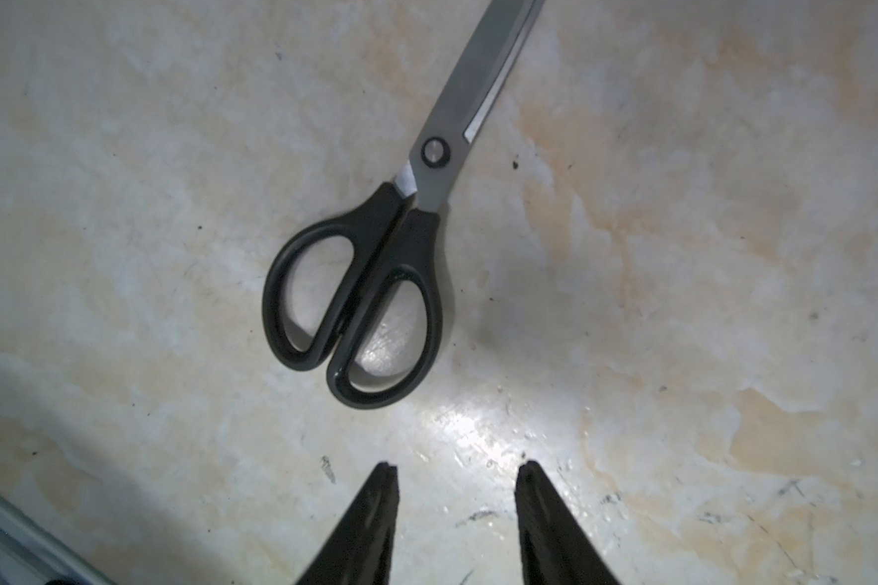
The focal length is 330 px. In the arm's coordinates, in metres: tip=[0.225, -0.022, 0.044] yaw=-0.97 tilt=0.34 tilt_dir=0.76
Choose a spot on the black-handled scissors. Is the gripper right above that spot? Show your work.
Black-handled scissors: pixel (389, 230)
Spot straight below the gripper: (471, 413)
Gap right in the image ~ -0.029 m
Gap up in the image ~ 0.066 m
Image right, in the arm's axes = (cos(yaw), sin(yaw)) = (cos(-0.97), sin(-0.97)) = (0.565, -0.825)
Image up, in the arm's axes = (-sin(yaw), cos(yaw)) = (0.825, 0.565)
Move = gap right * image right + gap up * image up = -0.029 * (0.565, -0.825) + 0.066 * (0.825, 0.565) = (0.038, 0.061) m
Goal = tip + move = (0.225, -0.022) + (0.038, 0.061) = (0.263, 0.039) m
Distance to move = sqrt(0.038**2 + 0.061**2) = 0.072 m
Lined up (within 0.02 m)? 0.072 >= 0.02, so no
